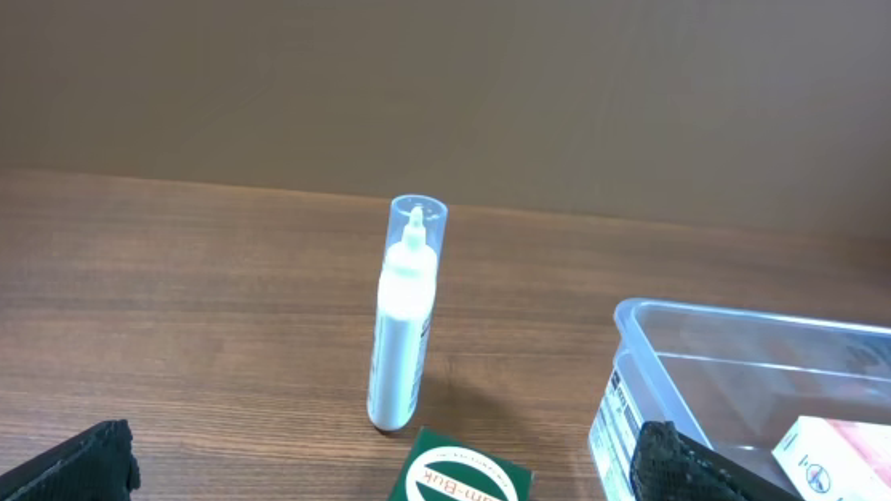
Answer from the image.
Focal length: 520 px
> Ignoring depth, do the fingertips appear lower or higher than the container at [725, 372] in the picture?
lower
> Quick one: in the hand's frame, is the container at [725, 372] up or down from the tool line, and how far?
12.1 cm down
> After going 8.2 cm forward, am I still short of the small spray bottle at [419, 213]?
yes
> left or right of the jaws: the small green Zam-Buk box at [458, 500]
right
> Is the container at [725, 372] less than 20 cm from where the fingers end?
no
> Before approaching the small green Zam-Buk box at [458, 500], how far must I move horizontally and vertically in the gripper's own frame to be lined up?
3.6 cm right / 14.4 cm down
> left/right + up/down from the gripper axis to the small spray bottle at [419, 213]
1.8 cm right / 2.4 cm down
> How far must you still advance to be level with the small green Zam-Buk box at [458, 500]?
10.7 cm
